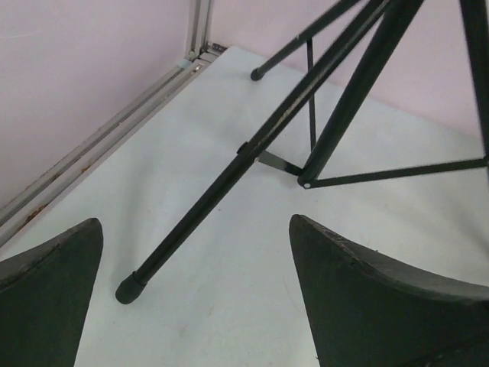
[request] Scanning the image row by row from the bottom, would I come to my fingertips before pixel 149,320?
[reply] no
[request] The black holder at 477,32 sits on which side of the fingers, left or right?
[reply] right
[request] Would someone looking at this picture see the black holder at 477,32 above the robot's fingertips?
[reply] yes
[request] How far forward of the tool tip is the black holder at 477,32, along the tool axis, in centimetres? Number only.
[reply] 13.4
